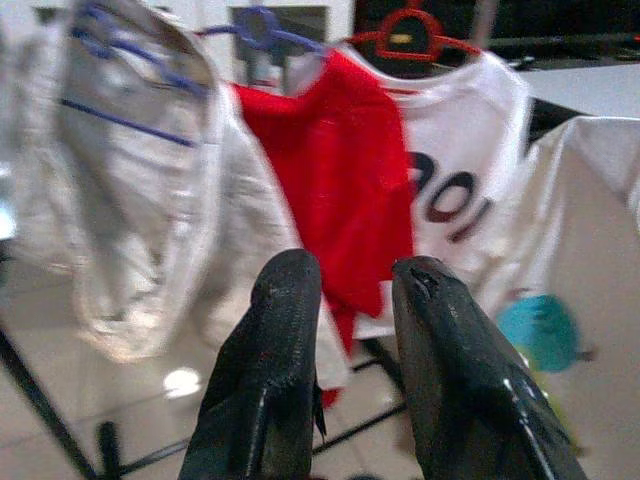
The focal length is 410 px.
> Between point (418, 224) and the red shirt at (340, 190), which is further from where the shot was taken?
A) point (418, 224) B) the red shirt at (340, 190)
A)
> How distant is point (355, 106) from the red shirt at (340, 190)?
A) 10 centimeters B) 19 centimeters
A)
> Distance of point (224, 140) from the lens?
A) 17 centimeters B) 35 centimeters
B)
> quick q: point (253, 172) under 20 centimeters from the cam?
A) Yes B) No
B)
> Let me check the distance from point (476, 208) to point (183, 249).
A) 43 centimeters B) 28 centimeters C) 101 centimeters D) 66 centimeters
A)
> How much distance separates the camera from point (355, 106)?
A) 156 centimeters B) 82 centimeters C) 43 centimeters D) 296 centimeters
C)
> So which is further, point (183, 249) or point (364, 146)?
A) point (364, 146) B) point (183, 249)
A)
